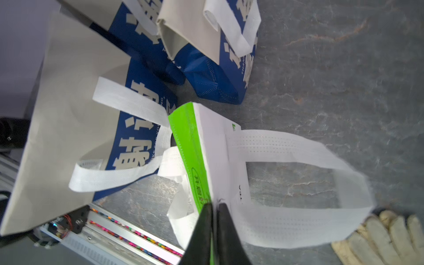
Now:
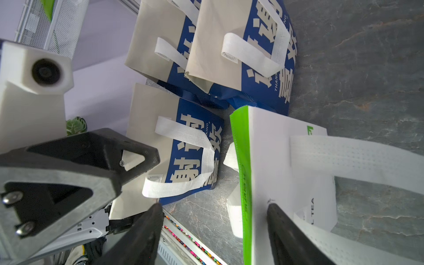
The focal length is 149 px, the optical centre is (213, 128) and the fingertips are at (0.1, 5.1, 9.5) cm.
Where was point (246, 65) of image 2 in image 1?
[224, 36]
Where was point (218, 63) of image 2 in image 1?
[199, 22]
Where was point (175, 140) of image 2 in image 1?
[125, 114]
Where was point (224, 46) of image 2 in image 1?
[208, 2]
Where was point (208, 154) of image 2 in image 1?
[165, 134]
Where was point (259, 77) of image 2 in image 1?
[232, 55]
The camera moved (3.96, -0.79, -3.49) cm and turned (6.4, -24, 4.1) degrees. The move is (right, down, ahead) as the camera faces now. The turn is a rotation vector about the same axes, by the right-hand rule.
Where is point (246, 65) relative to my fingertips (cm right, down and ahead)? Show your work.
In image 1: (224, 36)
Lens distortion: small
Without the rotation = (224, 36) rotated by (-6.4, 24, -4.1) degrees = (283, 46)
Parallax in x = 283 - 246 = 37 px
Pixels from centre = 283 - 213 = 70 px
Depth = (focal length × move right - pixels from centre × move ahead) / parallax = (149 × 3.96 - 70 × (-3.49)) / 37 = (590.04 - (-244.3)) / 37 = 834.34 / 37 = 22.5 cm
Right of the camera ≈ 5.0 cm
Down from the camera ≈ -9.0 cm
From the fingertips = (right, down, depth) - fingertips = (5.0, -9.0, 22.5) - (0.1, 5.1, 9.5) = (4.9, -14.1, 13.0) cm
Between the fingers? no
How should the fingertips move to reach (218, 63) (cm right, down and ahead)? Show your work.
In image 1: (199, 22)
Lens distortion: small
Without the rotation = (199, 22) rotated by (-6.4, 24, -4.1) degrees = (255, 41)
Parallax in x = 255 - 218 = 37 px
Pixels from centre = 255 - 213 = 42 px
Depth = (focal length × move right - pixels from centre × move ahead) / parallax = (149 × 3.96 - 42 × (-3.49)) / 37 = (590.04 - (-146.58)) / 37 = 736.62 / 37 = 19.9 cm
Right of the camera ≈ 0.7 cm
Down from the camera ≈ -8.1 cm
From the fingertips = (right, down, depth) - fingertips = (0.7, -8.1, 19.9) - (0.1, 5.1, 9.5) = (0.6, -13.2, 10.4) cm
Between the fingers? no
